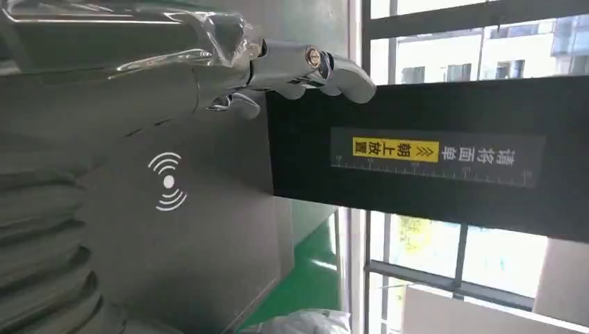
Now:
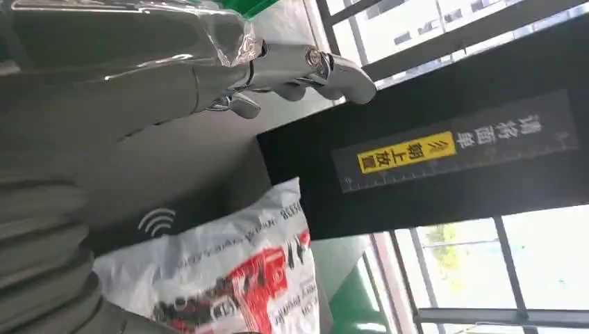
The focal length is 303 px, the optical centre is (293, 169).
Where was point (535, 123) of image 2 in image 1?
[510, 157]
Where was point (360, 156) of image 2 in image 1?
[354, 140]
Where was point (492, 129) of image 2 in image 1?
[473, 151]
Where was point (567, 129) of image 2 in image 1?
[533, 169]
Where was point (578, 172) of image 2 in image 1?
[527, 206]
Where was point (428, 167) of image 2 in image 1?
[410, 166]
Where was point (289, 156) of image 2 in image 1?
[291, 120]
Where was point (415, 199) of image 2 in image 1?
[391, 189]
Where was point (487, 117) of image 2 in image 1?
[473, 140]
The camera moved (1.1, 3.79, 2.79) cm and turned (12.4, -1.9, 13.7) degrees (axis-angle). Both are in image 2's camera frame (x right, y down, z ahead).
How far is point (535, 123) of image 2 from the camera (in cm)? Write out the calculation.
Match in image 1: (510, 157)
Lens distortion: small
Corrected for the turn = (510, 157) rotated by (-12.4, 1.9, -13.7) degrees = (523, 169)
Disparity in y = 169 - 123 = 46 px
Pixels from centre = 169 - 169 = 0 px
Depth = (focal length * move down - pixels from centre * move ahead) / disparity = (303 * 3.79 - 0 * 2.79) / 46 = (1148.37 - 0) / 46 = 1148.37 / 46 = 25.0 cm
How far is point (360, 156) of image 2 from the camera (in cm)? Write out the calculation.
Match in image 1: (354, 140)
Lens distortion: small
Corrected for the turn = (354, 140) rotated by (-12.4, 1.9, -13.7) degrees = (363, 190)
Disparity in y = 190 - 156 = 34 px
Pixels from centre = 190 - 169 = 21 px
Depth = (focal length * move down - pixels from centre * move ahead) / disparity = (303 * 3.79 - 21 * 2.79) / 34 = (1148.37 - 58.59) / 34 = 1089.78 / 34 = 32.1 cm
